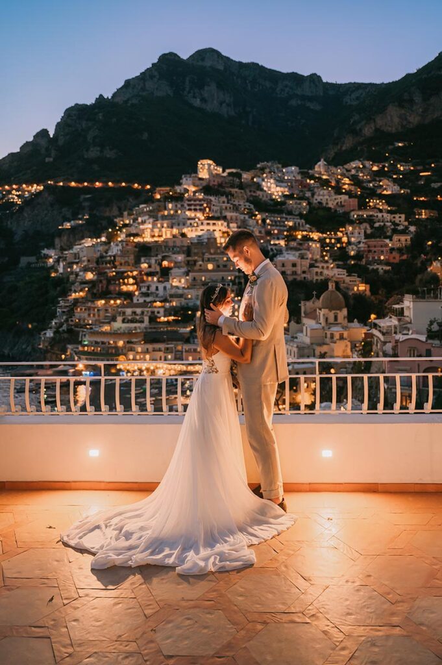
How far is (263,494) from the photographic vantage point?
327cm

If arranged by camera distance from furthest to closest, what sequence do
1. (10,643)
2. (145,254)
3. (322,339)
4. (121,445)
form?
(145,254) > (322,339) > (121,445) > (10,643)

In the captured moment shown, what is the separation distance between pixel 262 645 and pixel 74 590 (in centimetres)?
89

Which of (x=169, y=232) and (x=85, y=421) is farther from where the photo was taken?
(x=169, y=232)

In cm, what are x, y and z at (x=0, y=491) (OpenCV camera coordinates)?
(-150, 108, 387)

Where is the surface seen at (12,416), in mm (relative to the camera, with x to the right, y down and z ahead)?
(-1492, 600, 4039)

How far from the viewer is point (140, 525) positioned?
3.01 metres

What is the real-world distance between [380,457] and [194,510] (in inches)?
56.6

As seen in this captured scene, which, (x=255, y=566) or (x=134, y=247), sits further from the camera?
(x=134, y=247)

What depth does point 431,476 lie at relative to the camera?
3.69 metres

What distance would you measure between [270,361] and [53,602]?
157 centimetres

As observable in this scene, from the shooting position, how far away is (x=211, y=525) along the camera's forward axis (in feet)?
9.47

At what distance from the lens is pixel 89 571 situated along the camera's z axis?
2629 millimetres

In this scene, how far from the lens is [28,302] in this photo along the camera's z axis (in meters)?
70.8

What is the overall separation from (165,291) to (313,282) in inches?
658

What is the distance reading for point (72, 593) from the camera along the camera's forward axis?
2.41m

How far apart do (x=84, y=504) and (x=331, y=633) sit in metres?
1.96

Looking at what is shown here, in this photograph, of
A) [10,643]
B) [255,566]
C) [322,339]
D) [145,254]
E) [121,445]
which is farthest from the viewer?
[145,254]

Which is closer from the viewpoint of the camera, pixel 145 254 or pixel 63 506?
pixel 63 506

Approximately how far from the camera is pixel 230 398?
10.4ft

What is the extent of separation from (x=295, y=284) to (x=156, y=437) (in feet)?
196

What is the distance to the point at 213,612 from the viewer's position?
2.21 m

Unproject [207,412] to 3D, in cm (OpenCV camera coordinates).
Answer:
(-7, 43, 306)
